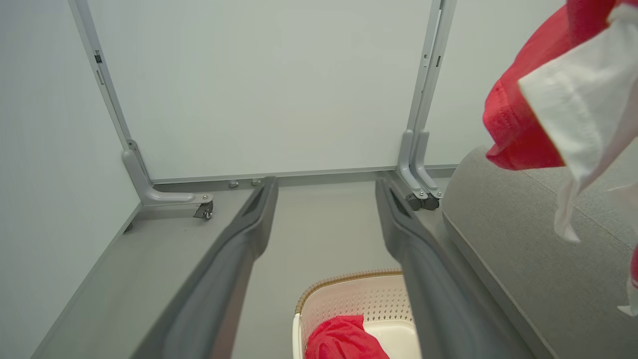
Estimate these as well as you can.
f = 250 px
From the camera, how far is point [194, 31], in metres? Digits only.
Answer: 0.660
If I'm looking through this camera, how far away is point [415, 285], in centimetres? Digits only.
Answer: 6.7
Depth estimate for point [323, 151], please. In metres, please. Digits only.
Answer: 0.917
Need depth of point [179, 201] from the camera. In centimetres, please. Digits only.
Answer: 76.5
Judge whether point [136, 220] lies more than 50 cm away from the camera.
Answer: Yes
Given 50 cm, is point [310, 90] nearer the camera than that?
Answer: No
